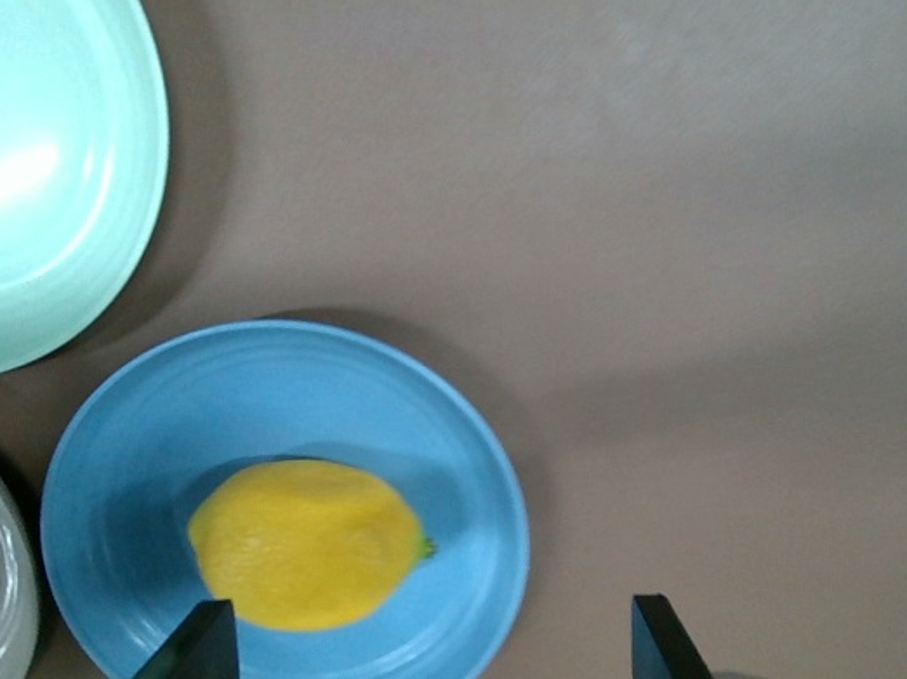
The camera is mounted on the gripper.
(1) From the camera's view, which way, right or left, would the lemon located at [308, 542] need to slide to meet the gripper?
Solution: right
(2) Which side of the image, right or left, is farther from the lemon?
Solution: right
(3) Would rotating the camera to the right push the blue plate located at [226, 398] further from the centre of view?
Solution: yes
